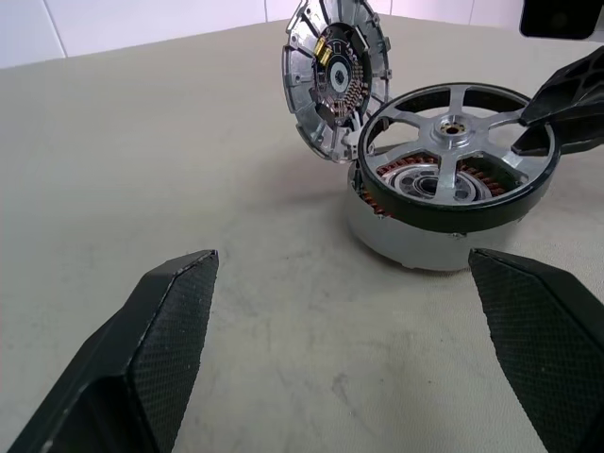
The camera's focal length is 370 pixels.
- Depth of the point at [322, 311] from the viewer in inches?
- Roughly 6.0in from the viewpoint.
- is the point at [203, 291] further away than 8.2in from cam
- Nope.
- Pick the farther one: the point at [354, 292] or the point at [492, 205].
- The more distant is the point at [354, 292].
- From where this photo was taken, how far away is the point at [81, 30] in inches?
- The depth is 21.1in.
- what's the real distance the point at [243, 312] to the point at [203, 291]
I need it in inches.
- I get 2.6in.
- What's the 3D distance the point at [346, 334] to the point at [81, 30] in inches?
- Approximately 24.3in.
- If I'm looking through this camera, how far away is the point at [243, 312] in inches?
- Roughly 6.1in from the viewpoint.
